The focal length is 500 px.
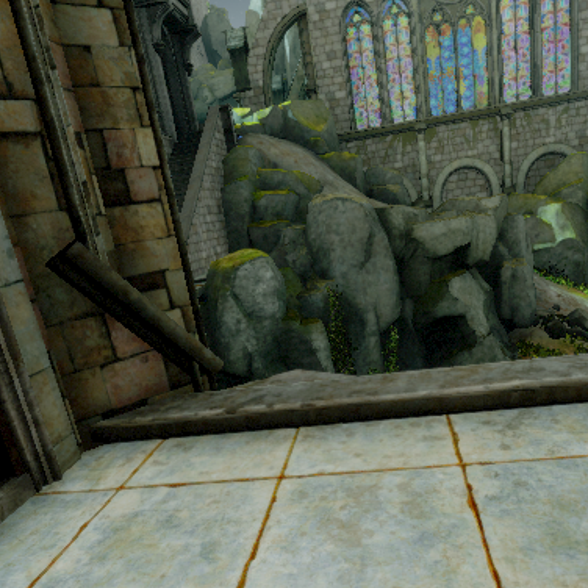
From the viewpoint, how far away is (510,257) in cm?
2151

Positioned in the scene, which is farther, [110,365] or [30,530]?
[110,365]

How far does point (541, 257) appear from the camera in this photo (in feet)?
88.1

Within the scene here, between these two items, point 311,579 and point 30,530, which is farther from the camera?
point 30,530

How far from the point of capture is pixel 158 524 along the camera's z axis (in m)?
3.20

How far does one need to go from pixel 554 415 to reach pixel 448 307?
1518 centimetres

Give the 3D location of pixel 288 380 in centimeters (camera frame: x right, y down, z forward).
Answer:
(-5, 91, 507)

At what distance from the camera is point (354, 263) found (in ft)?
61.2

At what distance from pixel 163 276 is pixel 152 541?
448 centimetres

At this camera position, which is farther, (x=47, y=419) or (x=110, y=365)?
(x=110, y=365)

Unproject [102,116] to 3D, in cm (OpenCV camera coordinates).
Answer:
(-232, -210, 660)

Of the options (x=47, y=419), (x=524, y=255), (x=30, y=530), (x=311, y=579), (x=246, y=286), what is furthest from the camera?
(x=524, y=255)

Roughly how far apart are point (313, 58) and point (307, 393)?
1238 inches

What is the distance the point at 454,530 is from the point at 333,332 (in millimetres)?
15407

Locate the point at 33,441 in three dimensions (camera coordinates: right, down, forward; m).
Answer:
(-2.08, 1.20, 3.98)

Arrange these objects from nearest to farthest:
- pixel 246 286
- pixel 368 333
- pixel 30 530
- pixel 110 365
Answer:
1. pixel 30 530
2. pixel 110 365
3. pixel 246 286
4. pixel 368 333

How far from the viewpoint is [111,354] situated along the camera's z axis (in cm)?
479

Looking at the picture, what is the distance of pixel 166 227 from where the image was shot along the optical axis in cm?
707

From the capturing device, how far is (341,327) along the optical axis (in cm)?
1830

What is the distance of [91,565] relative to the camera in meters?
2.88

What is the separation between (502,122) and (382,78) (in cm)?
757

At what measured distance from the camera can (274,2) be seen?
105ft

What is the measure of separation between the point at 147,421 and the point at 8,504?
1264 mm
